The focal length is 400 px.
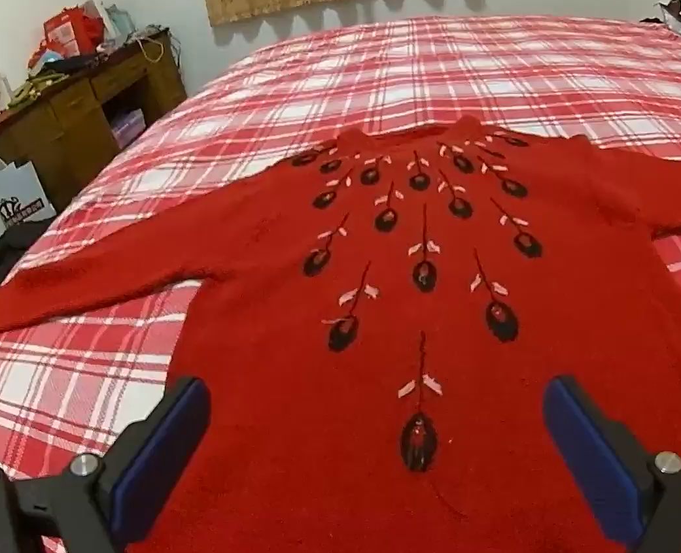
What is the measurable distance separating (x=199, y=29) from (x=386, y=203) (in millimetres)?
2298

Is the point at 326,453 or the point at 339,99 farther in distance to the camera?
the point at 339,99

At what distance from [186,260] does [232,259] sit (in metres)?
0.051

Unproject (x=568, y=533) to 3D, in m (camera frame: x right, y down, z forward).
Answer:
(0.102, 0.121, 0.135)

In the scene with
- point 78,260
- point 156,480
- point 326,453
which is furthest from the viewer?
point 78,260

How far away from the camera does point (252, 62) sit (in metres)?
1.024

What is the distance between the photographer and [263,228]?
13.95 inches

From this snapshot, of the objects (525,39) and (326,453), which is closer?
(326,453)

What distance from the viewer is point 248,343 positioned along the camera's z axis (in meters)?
0.260

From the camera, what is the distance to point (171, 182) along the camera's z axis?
481mm

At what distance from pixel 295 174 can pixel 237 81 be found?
0.614 metres

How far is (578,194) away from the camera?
0.298m

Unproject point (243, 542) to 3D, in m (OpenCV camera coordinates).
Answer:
(-0.053, 0.136, 0.169)

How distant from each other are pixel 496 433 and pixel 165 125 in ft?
2.511

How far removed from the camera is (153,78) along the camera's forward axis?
1.843 m

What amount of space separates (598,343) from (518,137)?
0.279 meters

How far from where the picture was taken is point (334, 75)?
0.712 m

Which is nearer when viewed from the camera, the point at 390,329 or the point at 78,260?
the point at 390,329

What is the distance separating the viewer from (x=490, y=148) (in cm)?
38.2

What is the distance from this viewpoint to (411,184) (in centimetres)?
35.5

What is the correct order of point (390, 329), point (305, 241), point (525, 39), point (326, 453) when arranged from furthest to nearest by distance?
1. point (525, 39)
2. point (305, 241)
3. point (390, 329)
4. point (326, 453)

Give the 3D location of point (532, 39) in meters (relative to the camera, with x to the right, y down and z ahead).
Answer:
(0.451, -0.572, 0.757)

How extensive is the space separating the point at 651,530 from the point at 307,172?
0.416m
